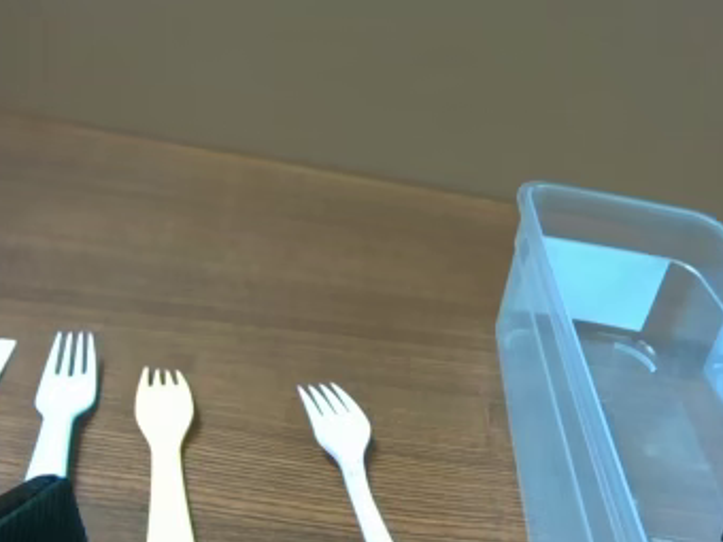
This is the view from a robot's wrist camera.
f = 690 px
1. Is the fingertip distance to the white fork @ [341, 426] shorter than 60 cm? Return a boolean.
True
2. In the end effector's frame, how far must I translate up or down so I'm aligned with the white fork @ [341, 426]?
14.8 cm down
